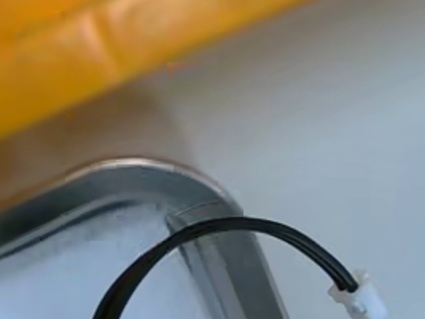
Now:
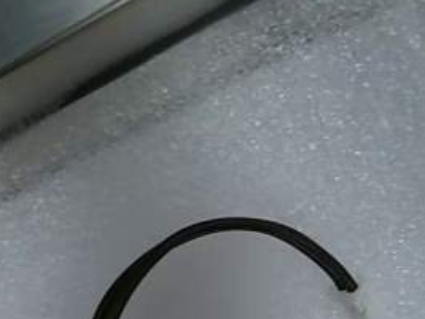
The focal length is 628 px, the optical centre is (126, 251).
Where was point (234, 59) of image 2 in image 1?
[81, 237]
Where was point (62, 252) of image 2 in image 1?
out of view
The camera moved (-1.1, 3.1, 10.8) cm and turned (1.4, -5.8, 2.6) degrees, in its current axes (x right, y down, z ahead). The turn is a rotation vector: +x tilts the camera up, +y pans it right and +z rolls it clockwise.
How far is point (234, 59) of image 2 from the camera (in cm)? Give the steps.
Match in image 1: (81, 237)
Lens distortion: small
Without the rotation = (81, 237) rotated by (-1.4, 5.8, -2.6) degrees = (144, 253)
Parallax in y = 253 - 59 = 194 px
Pixels from centre = 253 - 251 = 2 px
Depth = (focal length · move down - pixels from centre · move ahead) / parallax = (628 · 3.1 - 2 · 10.8) / 194 = (1946.8 - 21.6) / 194 = 1925.2 / 194 = 9.9 cm
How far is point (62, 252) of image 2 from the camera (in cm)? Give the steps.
Match in image 1: out of view, so can't triangulate
Depth by eye ≈ 10.7 cm
